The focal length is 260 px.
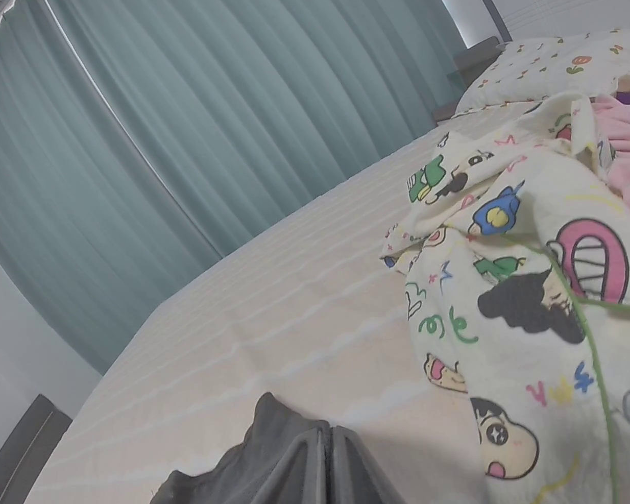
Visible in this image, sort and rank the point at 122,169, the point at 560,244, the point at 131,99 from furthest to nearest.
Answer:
1. the point at 122,169
2. the point at 131,99
3. the point at 560,244

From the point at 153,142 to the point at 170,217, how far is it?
41.3 cm

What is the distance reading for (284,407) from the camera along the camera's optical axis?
0.594 feet

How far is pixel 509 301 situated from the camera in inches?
4.01

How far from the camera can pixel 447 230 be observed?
184 millimetres

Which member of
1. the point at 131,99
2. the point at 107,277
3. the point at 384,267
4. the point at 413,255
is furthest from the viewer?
the point at 107,277

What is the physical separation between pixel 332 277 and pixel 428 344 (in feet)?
0.673

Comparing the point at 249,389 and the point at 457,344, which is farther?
the point at 249,389

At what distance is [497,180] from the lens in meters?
0.151

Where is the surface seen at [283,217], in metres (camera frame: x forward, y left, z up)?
(1.396, 0.166, 0.180)

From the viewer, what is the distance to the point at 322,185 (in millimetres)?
1355

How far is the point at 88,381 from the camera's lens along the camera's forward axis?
5.242ft

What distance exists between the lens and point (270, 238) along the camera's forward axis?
844mm

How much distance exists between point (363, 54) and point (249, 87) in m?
0.563

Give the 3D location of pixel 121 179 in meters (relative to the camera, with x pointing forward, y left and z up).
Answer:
(1.293, 1.078, 0.440)

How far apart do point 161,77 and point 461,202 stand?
153.1 cm

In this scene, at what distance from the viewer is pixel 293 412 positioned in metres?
0.173

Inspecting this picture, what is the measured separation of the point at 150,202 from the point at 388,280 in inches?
59.30

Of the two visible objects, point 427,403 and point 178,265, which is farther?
point 178,265

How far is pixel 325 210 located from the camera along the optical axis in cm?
72.2

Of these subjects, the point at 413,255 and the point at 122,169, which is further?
the point at 122,169

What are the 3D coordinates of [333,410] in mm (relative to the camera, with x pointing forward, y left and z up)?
(163, -13, -109)

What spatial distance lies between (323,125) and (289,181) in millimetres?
317
